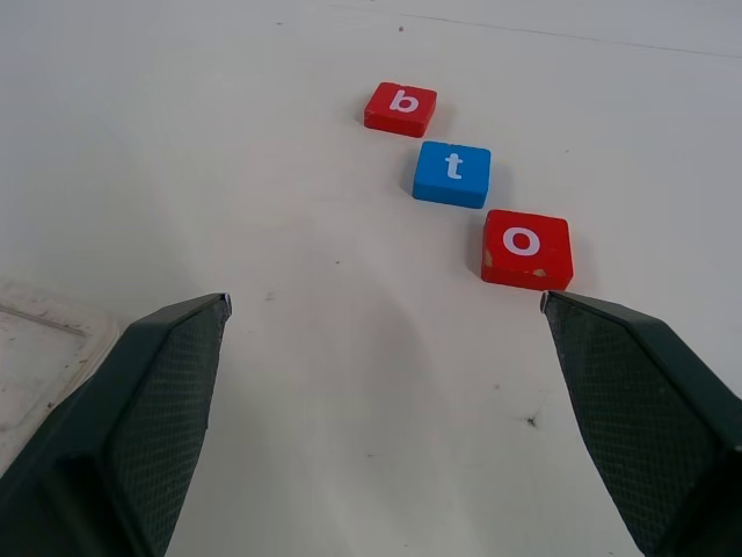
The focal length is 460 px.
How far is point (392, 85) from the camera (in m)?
0.260
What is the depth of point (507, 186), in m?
0.217
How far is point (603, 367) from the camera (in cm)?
7.9
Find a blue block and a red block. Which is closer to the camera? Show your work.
Blue block: at (452, 174), depth ≈ 20.8 cm
Red block: at (400, 109), depth ≈ 24.3 cm
Depths: 20.8 < 24.3
Answer: blue block
